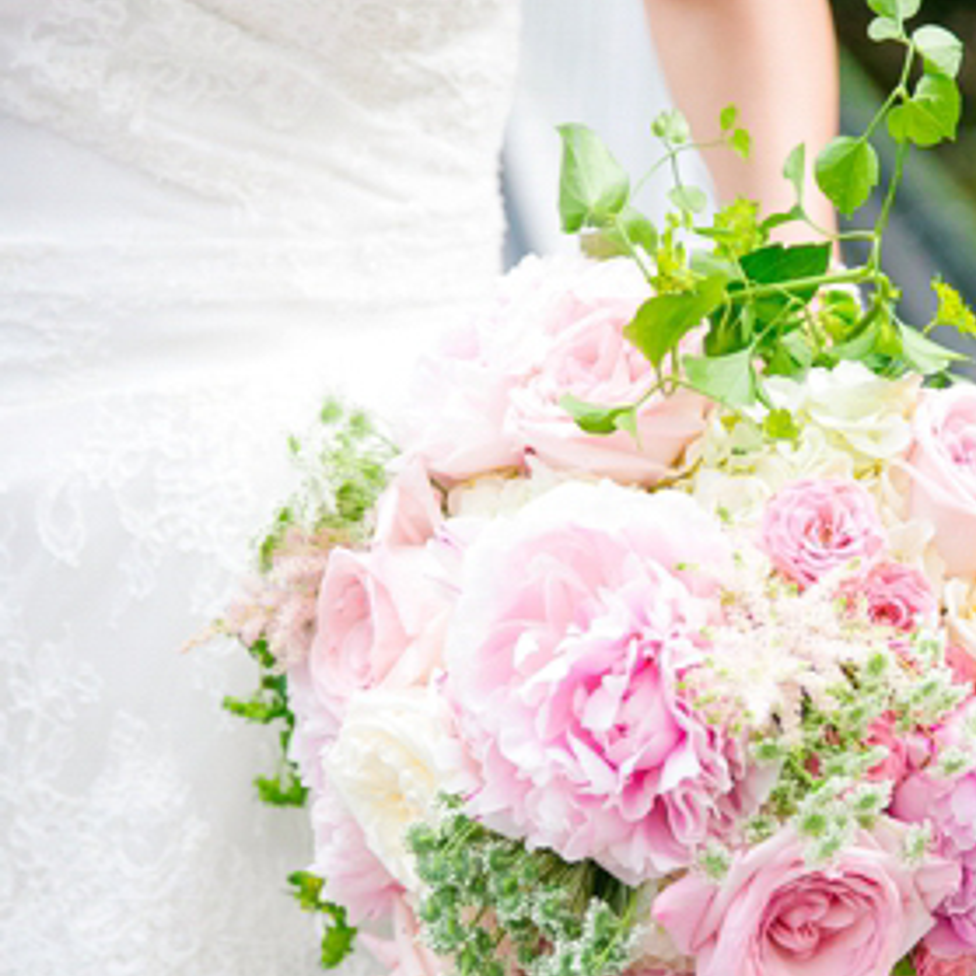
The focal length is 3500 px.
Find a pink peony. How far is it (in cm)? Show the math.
Location: (596, 680)
Endpoints: (575, 484), (624, 879)
Size in pixels = sqrt((624 - 575)^2 + (879 - 484)^2) = 398 px
True size: about 12.6 cm
Depth = focal length * true size / size in pixels = 3500 * 12.6 / 398 = 110.8 cm
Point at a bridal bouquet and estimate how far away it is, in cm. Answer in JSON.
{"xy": [760, 704], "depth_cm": 109.0}
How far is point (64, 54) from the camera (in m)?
1.424
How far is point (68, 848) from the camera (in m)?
1.400
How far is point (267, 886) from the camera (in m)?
1.399
